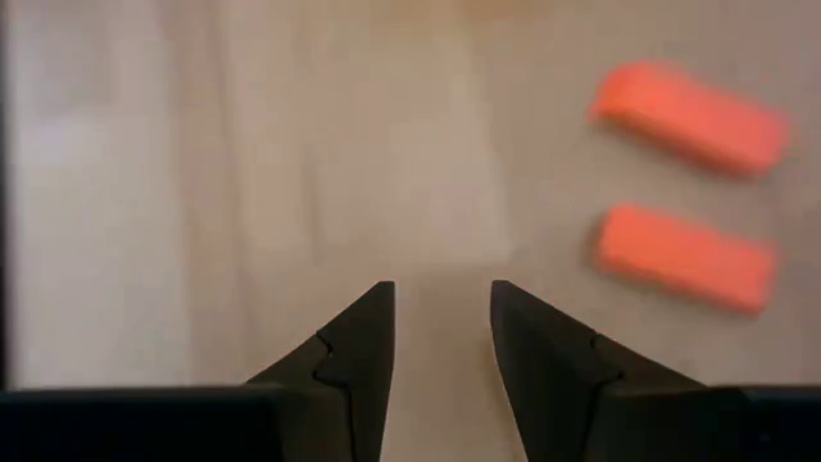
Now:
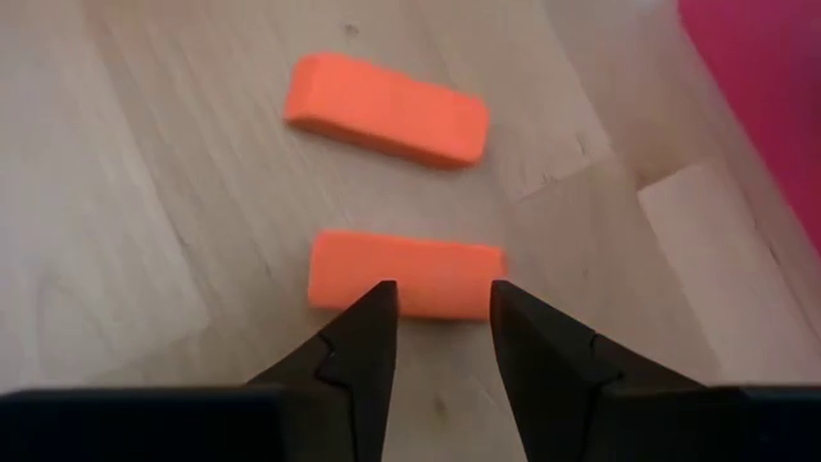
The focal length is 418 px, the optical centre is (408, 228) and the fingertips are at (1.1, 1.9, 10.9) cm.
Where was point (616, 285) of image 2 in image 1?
out of view
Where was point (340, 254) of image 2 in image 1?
[632, 225]
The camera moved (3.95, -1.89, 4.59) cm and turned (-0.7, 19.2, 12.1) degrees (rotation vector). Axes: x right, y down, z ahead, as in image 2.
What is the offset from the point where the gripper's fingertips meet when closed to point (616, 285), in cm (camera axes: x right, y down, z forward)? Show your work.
Match in image 1: out of view, so can't triangulate
Depth by eye ≈ 13.4 cm
Right of the camera = (x - centre x) × depth / focal length = (616 - 408) × 13.4 / 418 = 6.7 cm
Down from the camera = (y - centre y) × depth / focal length = (285 - 228) × 13.4 / 418 = 1.8 cm
From the fingertips = (right, down, depth) - fingertips = (6.7, 1.8, 13.4) - (1.1, 1.9, 10.9) = (5.6, -0.1, 2.5) cm
Between the fingers? no
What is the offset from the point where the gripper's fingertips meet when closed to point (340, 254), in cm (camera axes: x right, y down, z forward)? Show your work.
Match in image 1: (632, 225)
Lens distortion: small
With the camera's turn undone = (632, 225) rotated by (0.7, -19.2, -12.1) degrees = (470, 192)
Parallax in x = 470 - 340 = 130 px
Pixels from centre = 470 - 408 = 62 px
Depth = (focal length × move right - pixels from centre × move ahead) / parallax = (418 × 3.95 - 62 × 4.59) / 130 = (1651.1 - 284.58) / 130 = 1366.52 / 130 = 10.5 cm
Right of the camera = (x - centre x) × depth / focal length = (340 - 408) × 10.5 / 418 = -1.7 cm
Down from the camera = (y - centre y) × depth / focal length = (254 - 228) × 10.5 / 418 = 0.7 cm
From the fingertips = (right, down, depth) - fingertips = (-1.7, 0.7, 10.5) - (1.1, 1.9, 10.9) = (-2.8, -1.2, -0.4) cm
Between the fingers? maybe
